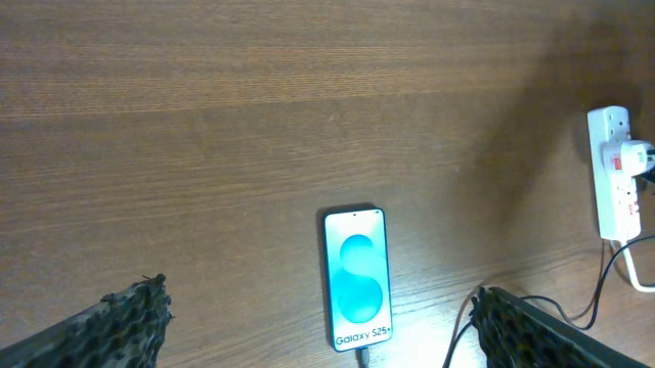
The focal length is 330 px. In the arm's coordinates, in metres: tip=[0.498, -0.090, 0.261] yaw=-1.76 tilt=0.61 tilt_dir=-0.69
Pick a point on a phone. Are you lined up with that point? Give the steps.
Phone: at (353, 229)
Going straight down, the gripper lands at: (245, 233)
Offset right in the image ≈ 0.118 m
Offset up in the image ≈ 0.002 m
Image right, in the arm's axes = (cos(yaw), sin(yaw)) = (cos(-1.76), sin(-1.76)) = (-0.188, -0.982)
Image up, in the arm's axes = (-sin(yaw), cos(yaw)) = (0.982, -0.188)
Move = offset right × image right + offset up × image up = 0.118 × (-0.188, -0.982) + 0.002 × (0.982, -0.188) = (-0.020, -0.116) m
Target = tip + move = (0.498, -0.090) + (-0.020, -0.116) = (0.478, -0.206) m
Length of the move = √((-0.020)² + (-0.116)²) = 0.118 m
Lined up (within 0.02 m)? 0.118 ≥ 0.02, so no
